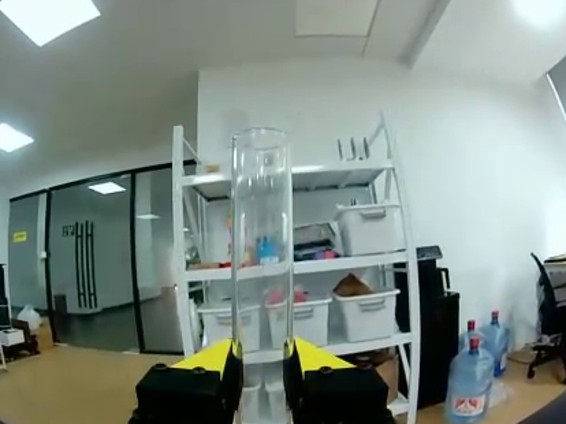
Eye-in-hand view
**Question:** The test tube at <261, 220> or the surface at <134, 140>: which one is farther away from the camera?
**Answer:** The surface at <134, 140>.

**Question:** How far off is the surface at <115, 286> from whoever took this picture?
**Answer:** About 10.0 feet from the camera.

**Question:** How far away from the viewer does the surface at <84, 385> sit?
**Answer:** It's 5.7 feet away.

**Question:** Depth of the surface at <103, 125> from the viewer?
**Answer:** Somewhere near 8.8 feet.

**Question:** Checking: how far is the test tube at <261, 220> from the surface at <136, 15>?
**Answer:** That's roughly 6.9 feet.

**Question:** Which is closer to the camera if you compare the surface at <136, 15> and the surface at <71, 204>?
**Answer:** The surface at <136, 15>, I think.

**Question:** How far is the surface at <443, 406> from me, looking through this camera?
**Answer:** Estimated at 4.1 feet.

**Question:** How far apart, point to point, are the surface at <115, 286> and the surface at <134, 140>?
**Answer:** About 6.0 feet, straight-line.

